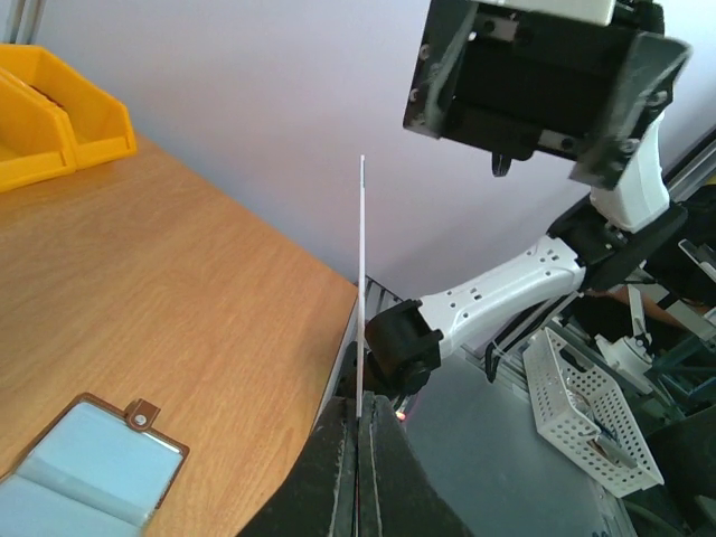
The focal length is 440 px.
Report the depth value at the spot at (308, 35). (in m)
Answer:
approximately 0.671 m
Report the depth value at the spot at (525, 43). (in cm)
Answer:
approximately 20.2 cm
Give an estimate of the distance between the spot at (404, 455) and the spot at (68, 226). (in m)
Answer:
approximately 0.555 m
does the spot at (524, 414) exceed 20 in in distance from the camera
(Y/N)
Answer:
Y
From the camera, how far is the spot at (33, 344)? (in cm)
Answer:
approximately 37.9 cm
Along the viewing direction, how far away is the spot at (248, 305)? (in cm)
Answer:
approximately 58.3 cm
